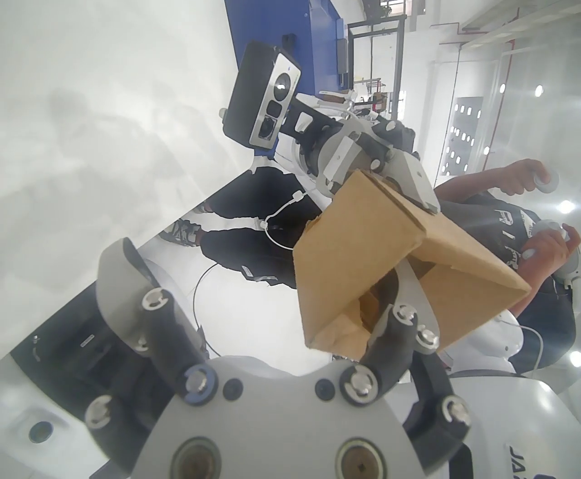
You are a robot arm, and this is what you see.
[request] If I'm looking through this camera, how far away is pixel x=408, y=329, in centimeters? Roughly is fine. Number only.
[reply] 8
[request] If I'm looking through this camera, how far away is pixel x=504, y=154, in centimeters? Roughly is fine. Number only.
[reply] 487
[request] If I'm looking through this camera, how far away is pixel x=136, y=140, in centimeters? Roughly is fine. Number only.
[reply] 29
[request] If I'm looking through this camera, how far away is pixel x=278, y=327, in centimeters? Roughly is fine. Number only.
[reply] 269
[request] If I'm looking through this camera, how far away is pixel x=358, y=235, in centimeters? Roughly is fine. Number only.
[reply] 11
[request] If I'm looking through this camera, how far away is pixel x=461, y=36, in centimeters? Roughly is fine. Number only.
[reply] 491
